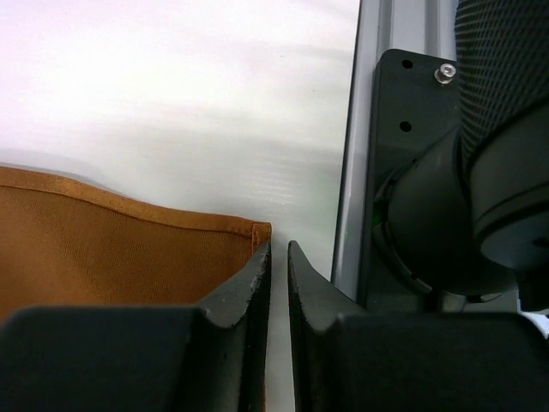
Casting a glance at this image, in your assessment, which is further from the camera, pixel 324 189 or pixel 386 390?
pixel 324 189

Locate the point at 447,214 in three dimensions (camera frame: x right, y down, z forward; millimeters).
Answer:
(52, 2, 103)

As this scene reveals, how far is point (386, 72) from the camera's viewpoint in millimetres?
179

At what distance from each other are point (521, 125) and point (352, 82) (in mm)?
153

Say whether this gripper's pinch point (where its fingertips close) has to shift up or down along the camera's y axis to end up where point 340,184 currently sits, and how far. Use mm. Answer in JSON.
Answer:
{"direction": "up", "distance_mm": 30}

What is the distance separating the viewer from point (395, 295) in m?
0.142

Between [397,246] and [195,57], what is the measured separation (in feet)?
0.474

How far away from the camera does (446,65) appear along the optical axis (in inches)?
7.09

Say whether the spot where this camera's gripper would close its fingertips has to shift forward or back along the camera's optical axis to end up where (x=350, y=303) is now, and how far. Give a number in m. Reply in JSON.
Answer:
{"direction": "back", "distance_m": 0.064}

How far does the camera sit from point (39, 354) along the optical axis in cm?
3.1

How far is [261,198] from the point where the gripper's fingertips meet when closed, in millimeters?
27

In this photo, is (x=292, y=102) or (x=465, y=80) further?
(x=292, y=102)

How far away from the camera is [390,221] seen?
138 mm

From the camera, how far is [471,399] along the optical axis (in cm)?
2.9

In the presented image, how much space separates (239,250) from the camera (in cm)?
15.1

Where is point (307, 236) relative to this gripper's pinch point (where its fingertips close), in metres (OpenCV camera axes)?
(0.015, -0.005, 0.009)

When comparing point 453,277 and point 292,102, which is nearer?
point 453,277

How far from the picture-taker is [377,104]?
0.567 ft

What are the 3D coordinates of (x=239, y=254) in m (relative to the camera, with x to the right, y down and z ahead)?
(-0.018, 0.021, 0.151)

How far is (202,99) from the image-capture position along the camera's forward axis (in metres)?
0.176

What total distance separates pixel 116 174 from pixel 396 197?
127mm

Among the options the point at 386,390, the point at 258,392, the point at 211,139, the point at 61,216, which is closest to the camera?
the point at 386,390

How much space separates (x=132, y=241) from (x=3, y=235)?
2.09 inches

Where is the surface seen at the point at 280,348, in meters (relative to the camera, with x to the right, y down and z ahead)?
(0.001, 0.060, 0.142)

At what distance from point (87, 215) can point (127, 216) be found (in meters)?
0.017

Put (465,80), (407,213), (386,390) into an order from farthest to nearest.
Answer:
(407,213)
(465,80)
(386,390)

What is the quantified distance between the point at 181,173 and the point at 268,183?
0.138ft
